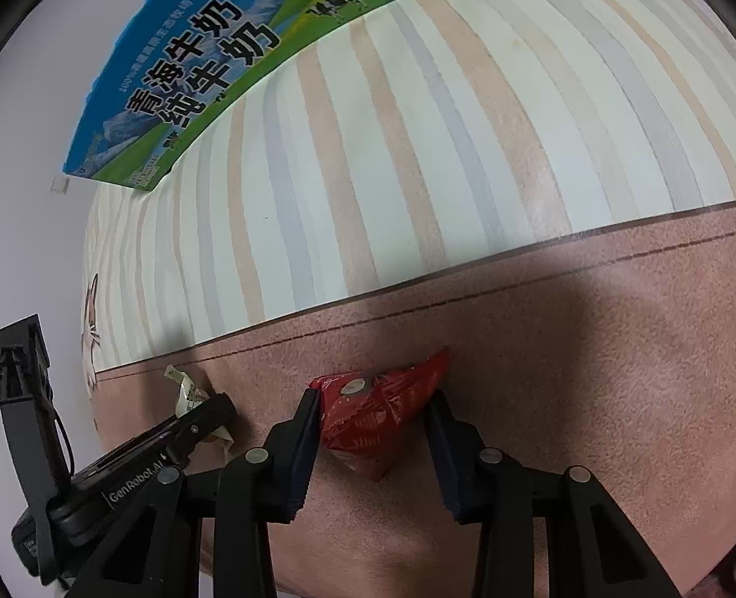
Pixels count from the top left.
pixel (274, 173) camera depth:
0.146 metres
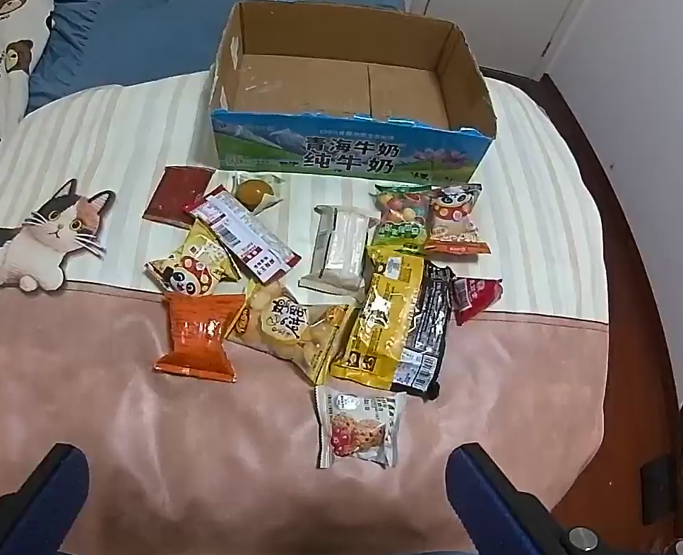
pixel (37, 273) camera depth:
0.338 metres
